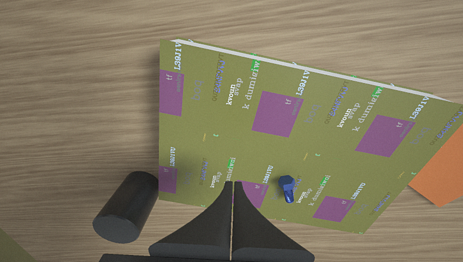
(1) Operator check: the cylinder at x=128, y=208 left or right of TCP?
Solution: left
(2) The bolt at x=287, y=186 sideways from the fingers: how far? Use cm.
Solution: 4.5 centimetres right
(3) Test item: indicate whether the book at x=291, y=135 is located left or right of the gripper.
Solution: right
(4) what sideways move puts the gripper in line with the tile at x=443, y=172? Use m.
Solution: 0.218 metres right
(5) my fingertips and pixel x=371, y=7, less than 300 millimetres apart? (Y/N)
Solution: Y
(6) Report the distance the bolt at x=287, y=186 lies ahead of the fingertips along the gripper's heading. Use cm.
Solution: about 3.3 centimetres
